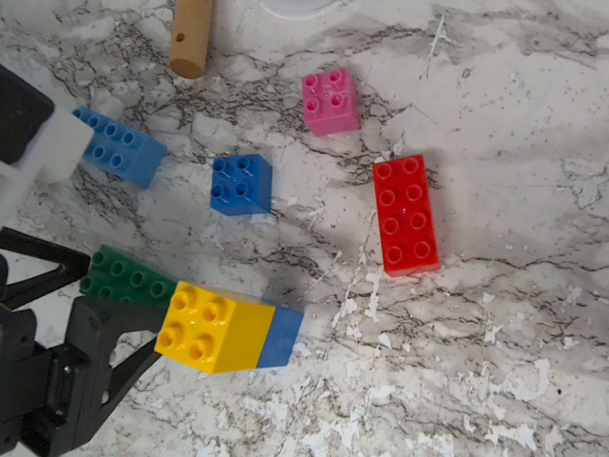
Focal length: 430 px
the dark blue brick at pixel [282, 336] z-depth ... 26 cm.
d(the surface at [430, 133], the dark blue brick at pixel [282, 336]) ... 15 cm.
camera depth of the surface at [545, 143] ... 24 cm.
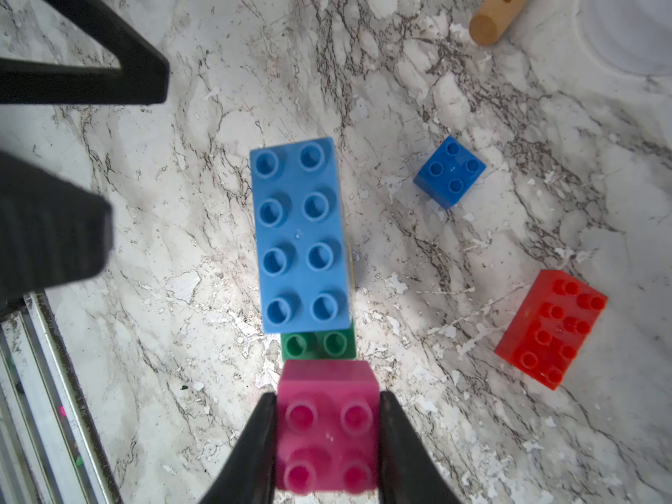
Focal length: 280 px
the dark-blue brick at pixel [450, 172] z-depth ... 19 cm.
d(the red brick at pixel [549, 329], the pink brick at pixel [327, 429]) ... 17 cm.
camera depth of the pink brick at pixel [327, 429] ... 8 cm.
